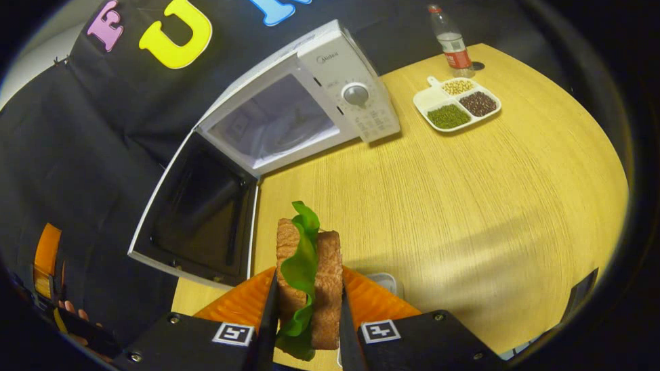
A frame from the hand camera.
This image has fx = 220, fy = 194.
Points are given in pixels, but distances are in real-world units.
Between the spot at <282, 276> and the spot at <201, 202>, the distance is 32.8 cm.
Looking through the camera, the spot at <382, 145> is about 41.8 cm away.
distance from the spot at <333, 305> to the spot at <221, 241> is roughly 33.4 cm
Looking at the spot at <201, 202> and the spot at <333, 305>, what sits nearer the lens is the spot at <333, 305>.
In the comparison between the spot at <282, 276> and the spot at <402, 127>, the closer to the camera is the spot at <282, 276>.
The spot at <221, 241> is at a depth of 36.6 cm.
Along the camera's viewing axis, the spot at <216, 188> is 41.8 cm out.
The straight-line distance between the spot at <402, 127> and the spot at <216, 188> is 42.1 cm.
